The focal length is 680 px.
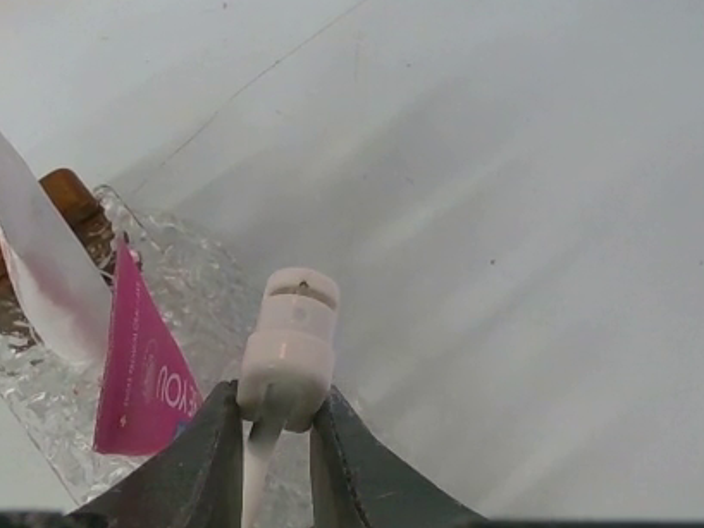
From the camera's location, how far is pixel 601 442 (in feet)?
1.030

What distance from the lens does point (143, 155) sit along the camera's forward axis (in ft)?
1.106

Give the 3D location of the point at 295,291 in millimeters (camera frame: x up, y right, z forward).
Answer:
(-6, -12, 138)

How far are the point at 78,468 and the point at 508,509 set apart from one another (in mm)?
184

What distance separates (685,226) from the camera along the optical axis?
1.192ft

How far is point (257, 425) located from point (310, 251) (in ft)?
0.652

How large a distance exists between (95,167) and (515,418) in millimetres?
236

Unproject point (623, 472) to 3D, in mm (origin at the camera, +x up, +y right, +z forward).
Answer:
(-95, 123, 310)

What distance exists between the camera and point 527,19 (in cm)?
40.0

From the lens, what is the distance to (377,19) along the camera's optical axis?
38.7 cm

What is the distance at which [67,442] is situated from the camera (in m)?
0.239

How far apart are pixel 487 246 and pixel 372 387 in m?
0.093

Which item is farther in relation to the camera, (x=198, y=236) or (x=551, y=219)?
(x=551, y=219)

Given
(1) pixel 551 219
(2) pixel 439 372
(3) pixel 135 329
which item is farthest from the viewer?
(1) pixel 551 219

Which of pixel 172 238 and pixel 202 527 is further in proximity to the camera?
pixel 172 238

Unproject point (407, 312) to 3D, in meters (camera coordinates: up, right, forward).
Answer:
(-0.023, 0.026, 0.325)

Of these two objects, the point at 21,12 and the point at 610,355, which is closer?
the point at 610,355

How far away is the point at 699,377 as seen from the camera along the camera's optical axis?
0.333 metres

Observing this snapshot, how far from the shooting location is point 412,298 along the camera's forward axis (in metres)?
0.328

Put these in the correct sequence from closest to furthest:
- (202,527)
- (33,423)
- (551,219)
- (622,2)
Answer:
(202,527) < (33,423) < (551,219) < (622,2)

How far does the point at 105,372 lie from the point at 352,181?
223 mm

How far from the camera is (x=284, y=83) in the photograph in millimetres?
364

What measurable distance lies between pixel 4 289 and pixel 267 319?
144mm
